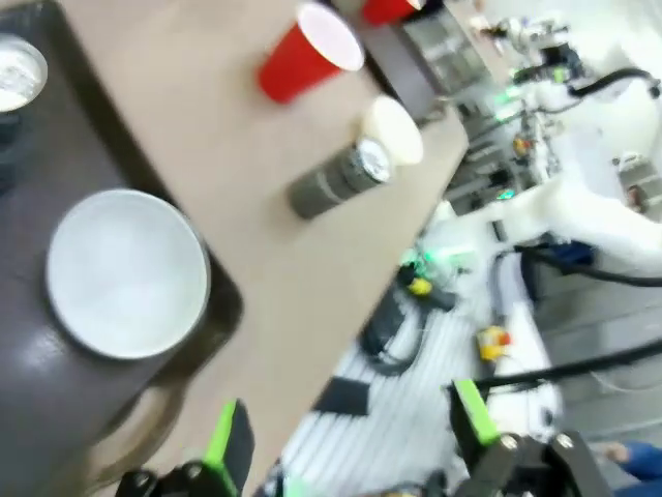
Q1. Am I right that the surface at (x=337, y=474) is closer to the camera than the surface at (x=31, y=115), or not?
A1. No.

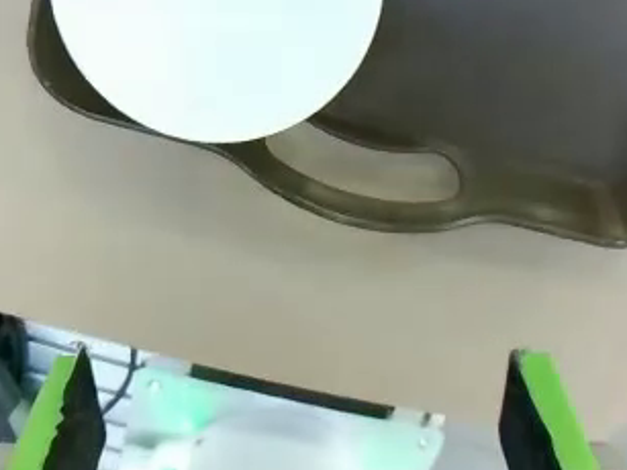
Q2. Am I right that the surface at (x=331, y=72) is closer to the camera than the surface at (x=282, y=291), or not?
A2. Yes.

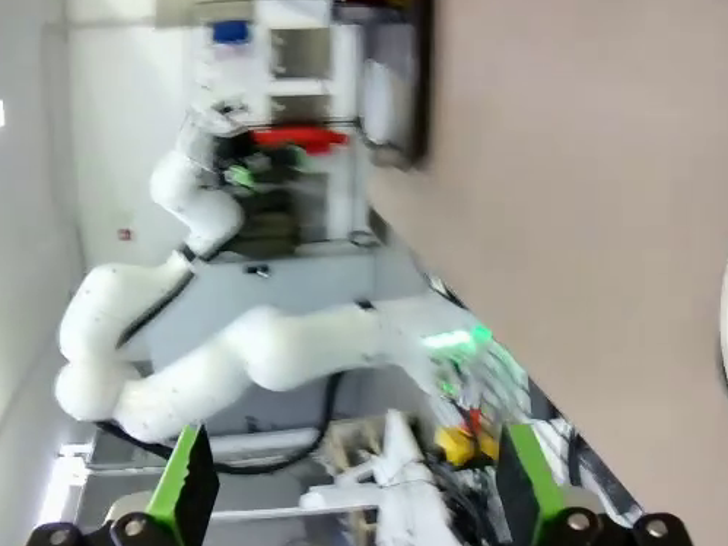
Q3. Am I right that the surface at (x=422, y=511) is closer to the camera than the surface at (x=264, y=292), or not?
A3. Yes.

